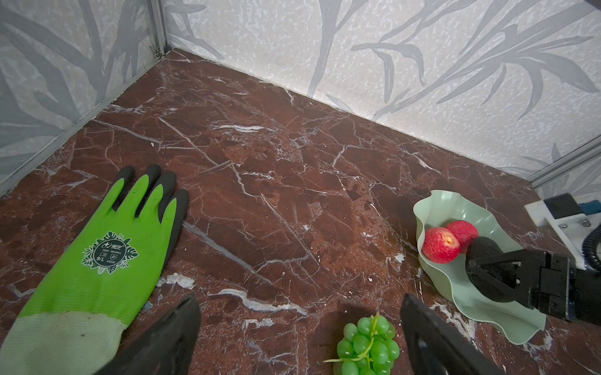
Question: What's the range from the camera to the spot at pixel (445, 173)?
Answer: 0.561 m

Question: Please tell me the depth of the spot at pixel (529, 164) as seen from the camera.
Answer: 0.692 m

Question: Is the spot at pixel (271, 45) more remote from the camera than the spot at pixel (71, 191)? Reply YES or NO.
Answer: YES

